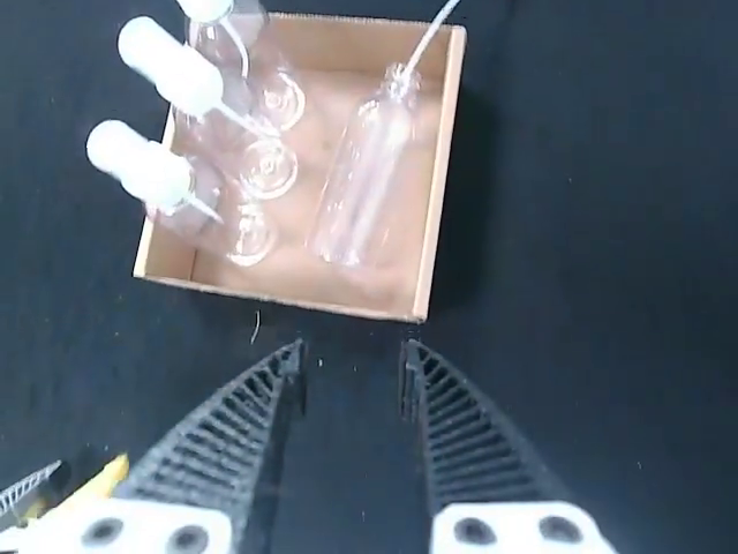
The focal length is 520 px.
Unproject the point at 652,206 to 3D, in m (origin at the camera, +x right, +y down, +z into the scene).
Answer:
(0.157, -0.035, 0.287)

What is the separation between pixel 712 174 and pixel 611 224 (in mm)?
58

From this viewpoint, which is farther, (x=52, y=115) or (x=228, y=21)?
(x=52, y=115)

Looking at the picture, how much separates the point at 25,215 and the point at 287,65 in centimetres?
19.6

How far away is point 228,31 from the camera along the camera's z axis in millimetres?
245

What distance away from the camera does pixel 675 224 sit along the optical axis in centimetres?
28.4

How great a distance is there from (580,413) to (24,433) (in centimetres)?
33.5

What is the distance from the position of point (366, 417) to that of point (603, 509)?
13.3 centimetres

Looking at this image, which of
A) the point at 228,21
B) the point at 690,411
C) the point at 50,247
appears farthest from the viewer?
the point at 50,247

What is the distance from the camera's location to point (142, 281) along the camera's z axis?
32.6cm

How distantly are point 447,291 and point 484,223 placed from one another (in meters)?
0.04

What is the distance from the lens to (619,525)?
275mm

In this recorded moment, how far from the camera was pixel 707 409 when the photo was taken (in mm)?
274

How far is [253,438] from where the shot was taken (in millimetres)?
96

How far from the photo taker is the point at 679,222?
11.18 inches

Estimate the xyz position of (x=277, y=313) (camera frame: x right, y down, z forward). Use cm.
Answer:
(-5.1, 2.5, 31.1)

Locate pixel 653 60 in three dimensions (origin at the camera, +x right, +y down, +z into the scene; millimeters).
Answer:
(162, -117, 292)

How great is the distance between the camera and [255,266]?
1.030 feet

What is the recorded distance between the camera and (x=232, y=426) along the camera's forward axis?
9.8 cm

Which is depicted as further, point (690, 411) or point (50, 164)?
point (50, 164)

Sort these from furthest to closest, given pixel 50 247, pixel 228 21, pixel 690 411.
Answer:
pixel 50 247 → pixel 690 411 → pixel 228 21

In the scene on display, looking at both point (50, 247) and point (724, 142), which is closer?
point (724, 142)

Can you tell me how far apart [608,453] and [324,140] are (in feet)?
0.77
